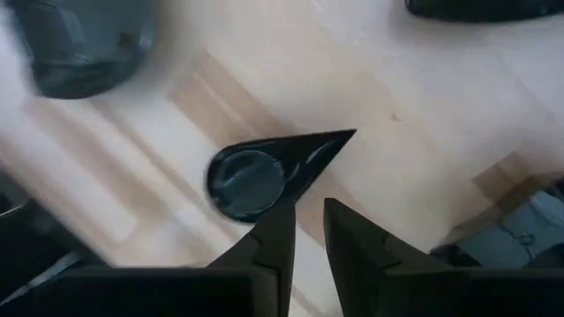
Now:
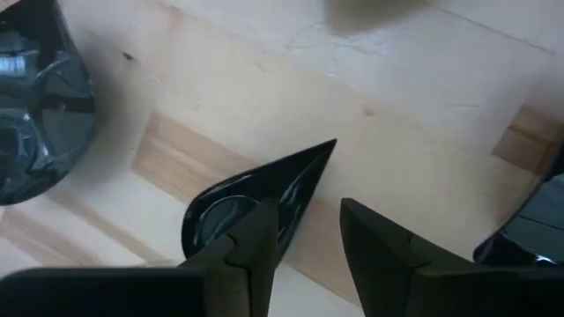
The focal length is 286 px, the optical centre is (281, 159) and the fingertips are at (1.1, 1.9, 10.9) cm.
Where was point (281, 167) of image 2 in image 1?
[307, 141]
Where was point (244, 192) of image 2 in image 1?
[266, 151]
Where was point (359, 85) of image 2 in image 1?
[395, 91]
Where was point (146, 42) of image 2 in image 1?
out of view
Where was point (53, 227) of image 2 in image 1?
[84, 125]
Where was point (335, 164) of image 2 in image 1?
[349, 149]
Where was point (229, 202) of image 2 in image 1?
[252, 156]
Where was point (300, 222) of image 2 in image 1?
[309, 188]
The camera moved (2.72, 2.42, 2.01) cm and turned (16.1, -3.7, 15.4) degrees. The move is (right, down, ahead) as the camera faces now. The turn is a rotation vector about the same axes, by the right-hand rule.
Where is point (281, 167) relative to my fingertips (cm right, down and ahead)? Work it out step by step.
Match in image 1: (307, 141)
Lens distortion: small
Corrected for the turn = (307, 141) rotated by (-16.1, 3.7, -15.4) degrees = (331, 213)
Parallax in x = 331 - 281 = 50 px
Pixels from centre = 331 - 281 = 50 px
Depth = (focal length * move right - pixels from centre * move ahead) / parallax = (286 * 2.72 - 50 * 2.01) / 50 = (777.92 - 100.5) / 50 = 677.42 / 50 = 13.5 cm
Right of the camera = (x - centre x) * depth / focal length = (281 - 281) * 13.5 / 286 = 0.0 cm
Down from the camera = (y - centre y) * depth / focal length = (167 - 159) * 13.5 / 286 = 0.4 cm
From the fingertips = (right, down, depth) - fingertips = (0.0, 0.4, 13.5) - (1.1, 1.9, 10.9) = (-1.1, -1.5, 2.6) cm
Would closing now pinch that exact spot? no
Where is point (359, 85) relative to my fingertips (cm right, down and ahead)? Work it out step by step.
Match in image 1: (395, 91)
Lens distortion: small
Corrected for the turn = (395, 91) rotated by (-16.1, 3.7, -15.4) degrees = (400, 141)
Parallax in y = 141 - 85 = 56 px
Pixels from centre = 141 - 159 = -18 px
Depth = (focal length * move down - pixels from centre * move ahead) / parallax = (286 * 2.42 - (-18) * 2.01) / 56 = (692.12 - (-36.18)) / 56 = 728.3 / 56 = 13.0 cm
Right of the camera = (x - centre x) * depth / focal length = (359 - 281) * 13.0 / 286 = 3.5 cm
Down from the camera = (y - centre y) * depth / focal length = (85 - 159) * 13.0 / 286 = -3.4 cm
From the fingertips = (right, down, depth) - fingertips = (3.5, -3.4, 13.0) - (1.1, 1.9, 10.9) = (2.4, -5.3, 2.1) cm
Would closing now pinch that exact spot? no
